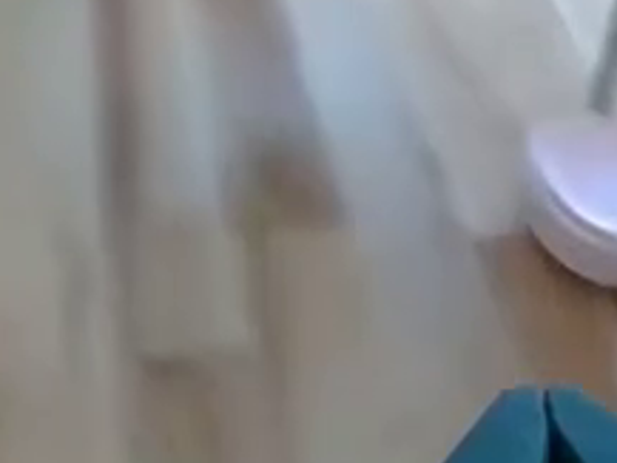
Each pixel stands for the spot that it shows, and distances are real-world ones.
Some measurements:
The spot at pixel <499, 61> is how far from the spot at pixel <533, 205>? -> 0.116 m.
The spot at pixel <584, 248> is how far from the spot at pixel <501, 418>? -> 0.238 m.
The spot at pixel <277, 279> is how far from the spot at pixel <581, 177>? -> 0.117 m.
What's the z-distance of the spot at pixel <501, 418> from the camera? -> 0.091 m.
